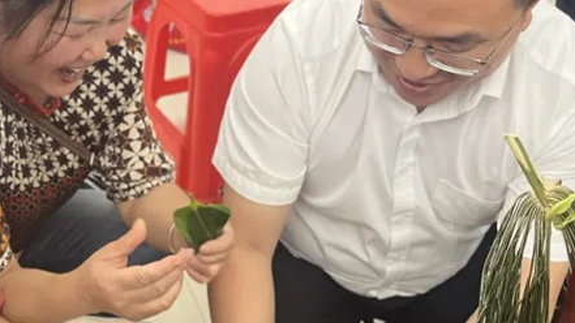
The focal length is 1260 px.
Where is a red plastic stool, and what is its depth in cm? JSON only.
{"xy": [210, 50], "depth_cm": 207.1}
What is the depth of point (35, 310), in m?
1.45
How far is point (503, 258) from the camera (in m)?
0.99
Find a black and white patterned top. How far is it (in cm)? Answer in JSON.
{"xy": [13, 145], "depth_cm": 148.0}
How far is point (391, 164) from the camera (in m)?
1.51
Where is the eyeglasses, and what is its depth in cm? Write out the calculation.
Location: (429, 52)
Edges: (361, 35), (489, 61)
Size in the image = sqrt((489 - 361)**2 + (61 - 35)**2) = 131 px
True size ~ 13.4 cm
Distance = focal length * true size / size in the image = 1260 * 13.4 / 131 = 128.9 cm
